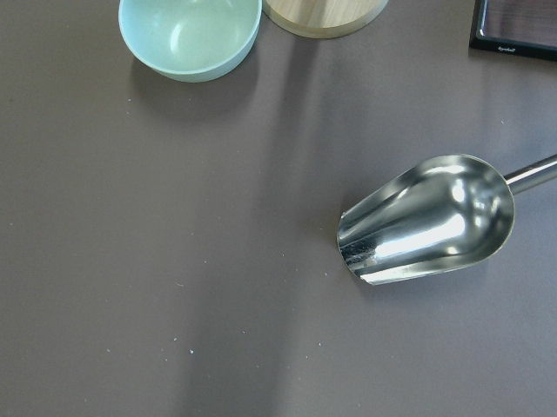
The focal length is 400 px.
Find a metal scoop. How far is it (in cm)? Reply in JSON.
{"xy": [426, 221], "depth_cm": 35.2}
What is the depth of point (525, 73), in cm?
39.7
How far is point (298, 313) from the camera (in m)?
0.372
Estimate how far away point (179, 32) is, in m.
0.421
